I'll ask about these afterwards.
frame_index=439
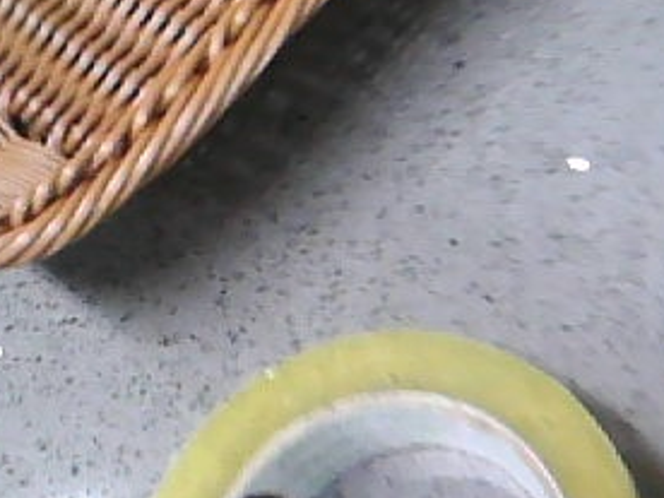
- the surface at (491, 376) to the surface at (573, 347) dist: 5.5 cm
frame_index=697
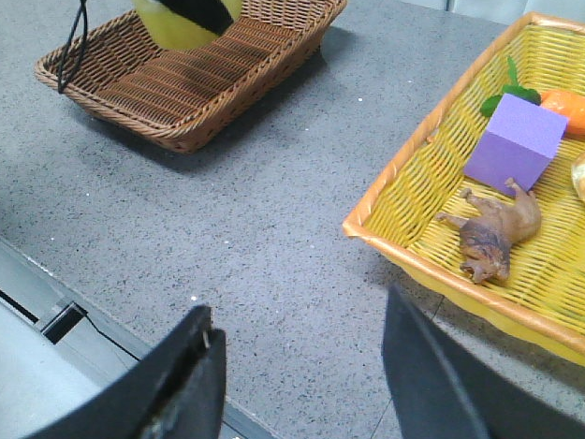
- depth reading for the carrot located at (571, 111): 45.1 cm
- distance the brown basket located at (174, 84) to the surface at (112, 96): 7.7 cm
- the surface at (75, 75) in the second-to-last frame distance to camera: 34.4 cm
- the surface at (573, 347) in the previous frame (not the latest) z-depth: 30.7 cm
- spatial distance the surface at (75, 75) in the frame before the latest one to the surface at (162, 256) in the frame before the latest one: 5.6 cm
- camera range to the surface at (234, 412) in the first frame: 26.9 cm
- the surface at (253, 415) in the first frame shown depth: 26.8 cm
